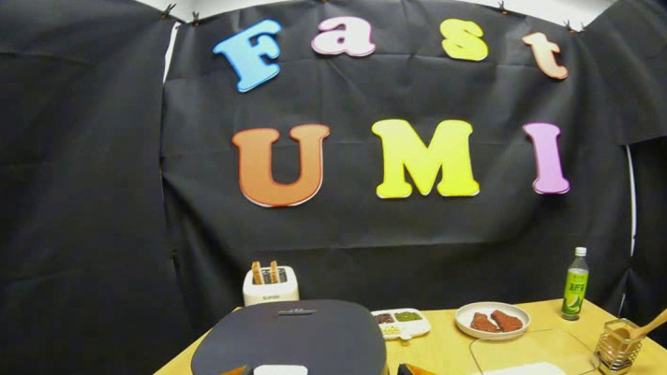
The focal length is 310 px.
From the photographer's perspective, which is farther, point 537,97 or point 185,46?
point 185,46

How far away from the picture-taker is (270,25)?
103.3 centimetres

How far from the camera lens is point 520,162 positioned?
0.905 metres

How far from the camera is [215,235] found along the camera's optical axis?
0.935 meters

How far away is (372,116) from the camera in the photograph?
0.992 metres

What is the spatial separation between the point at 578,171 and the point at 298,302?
1117 millimetres

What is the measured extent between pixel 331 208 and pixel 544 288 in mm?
859

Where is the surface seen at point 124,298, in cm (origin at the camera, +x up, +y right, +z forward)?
(-35.3, -66.5, 70.6)

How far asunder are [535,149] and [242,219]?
106.2 centimetres

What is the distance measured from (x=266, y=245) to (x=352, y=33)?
943 mm

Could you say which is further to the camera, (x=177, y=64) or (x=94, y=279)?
(x=177, y=64)

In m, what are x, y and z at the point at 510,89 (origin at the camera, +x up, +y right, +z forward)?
(0.463, 0.651, 0.941)

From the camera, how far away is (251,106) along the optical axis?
100.9 cm

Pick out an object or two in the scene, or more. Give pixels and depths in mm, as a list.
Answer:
- cooker [291, 371]: 218 mm

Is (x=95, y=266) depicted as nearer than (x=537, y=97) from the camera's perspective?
Yes

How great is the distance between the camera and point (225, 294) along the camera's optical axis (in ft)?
3.101

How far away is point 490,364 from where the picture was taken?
1.403 feet

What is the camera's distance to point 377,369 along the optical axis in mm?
216
